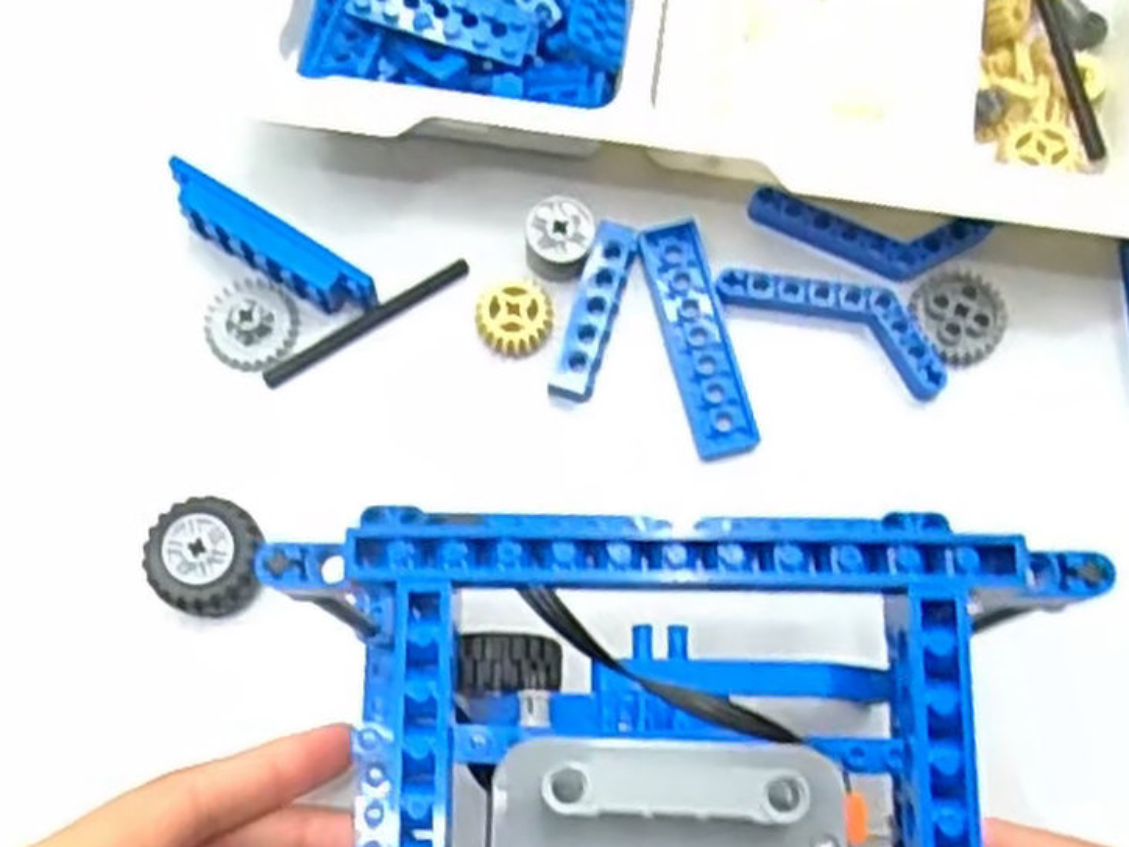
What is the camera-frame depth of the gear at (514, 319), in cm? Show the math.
Edges: (473, 317), (555, 317)
True size across the line of sight ~ 2.1 cm
Size in the image = 555 - 473 = 82 px
Focal length ~ 1210 px
Depth = focal length * true size / size in the image = 1210 * 2.1 / 82 = 31.0 cm
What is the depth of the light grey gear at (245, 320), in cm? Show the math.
Edges: (203, 324), (300, 324)
True size across the line of sight ~ 2.6 cm
Size in the image = 300 - 203 = 97 px
Depth = focal length * true size / size in the image = 1210 * 2.6 / 97 = 32.4 cm
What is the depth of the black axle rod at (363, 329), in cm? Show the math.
Edges: (264, 383), (467, 263)
True size across the line of sight ~ 6.3 cm
Size in the image = sqrt((467 - 264)**2 + (383 - 263)**2) = 236 px
Depth = focal length * true size / size in the image = 1210 * 6.3 / 236 = 32.3 cm
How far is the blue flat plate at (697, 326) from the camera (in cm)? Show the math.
Edges: (663, 223), (731, 456)
True size across the line of sight ~ 6.4 cm
Size in the image = sqrt((731 - 663)**2 + (456 - 223)**2) = 243 px
Depth = focal length * true size / size in the image = 1210 * 6.4 / 243 = 31.9 cm
